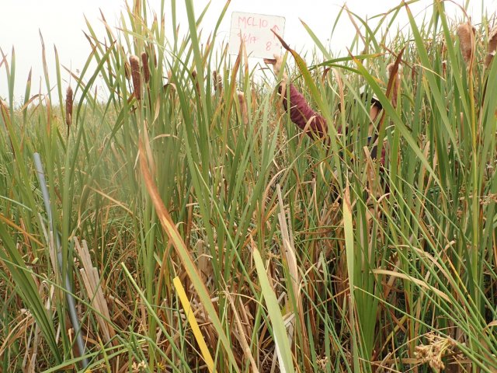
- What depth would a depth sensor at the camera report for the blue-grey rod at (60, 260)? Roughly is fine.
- Somewhere near 11 ft.
